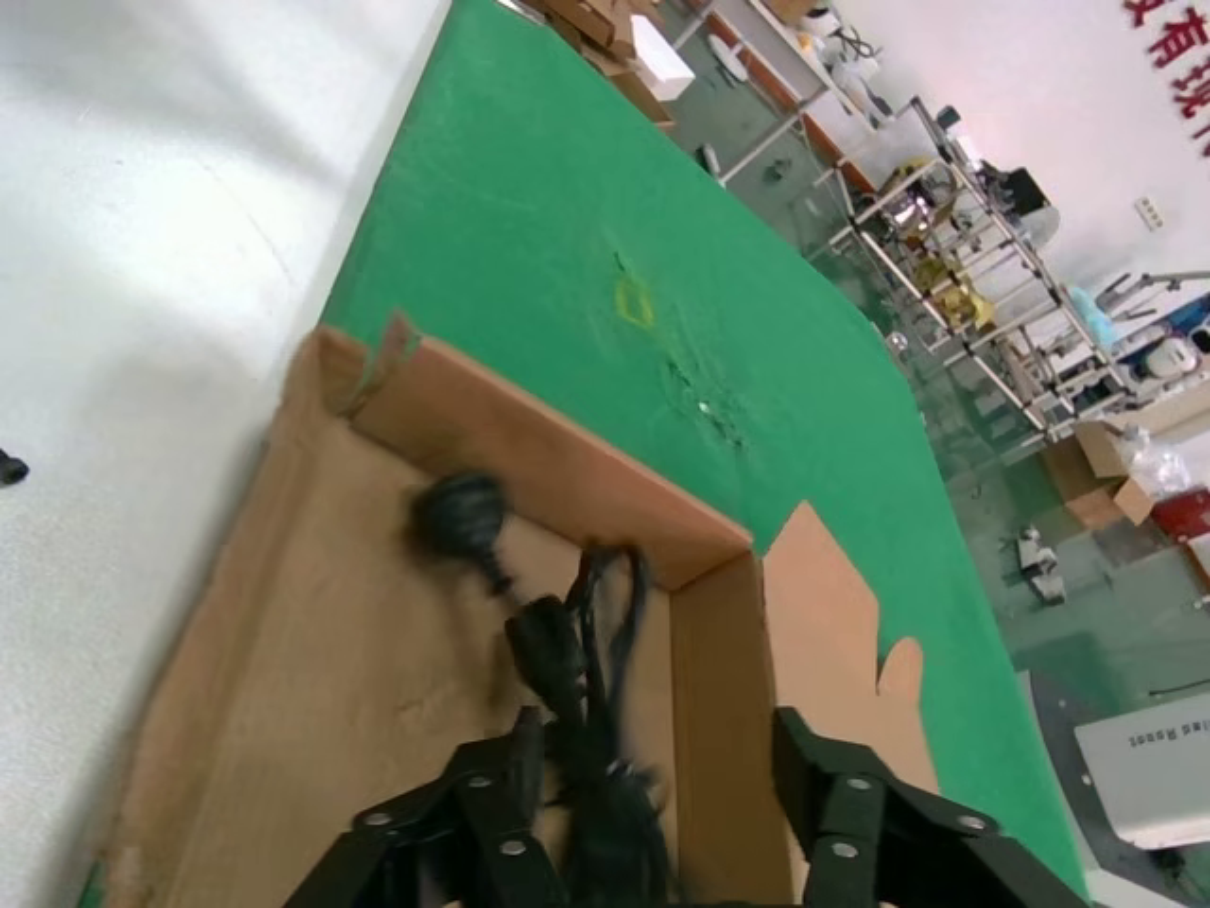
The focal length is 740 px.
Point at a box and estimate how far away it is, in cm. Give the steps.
Pixel: (1086, 468)
Edges: (1071, 438), (1118, 518)
Size in the image = √((1118 - 1071)² + (518 - 438)²) = 93 px
Actual size ≈ 57.9 cm
Distance from the camera = focal length × actual size / size in the image = 740 × 57.9 / 93 = 460.7 cm
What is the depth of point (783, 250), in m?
0.752
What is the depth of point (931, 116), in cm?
422.1
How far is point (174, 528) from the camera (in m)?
0.222
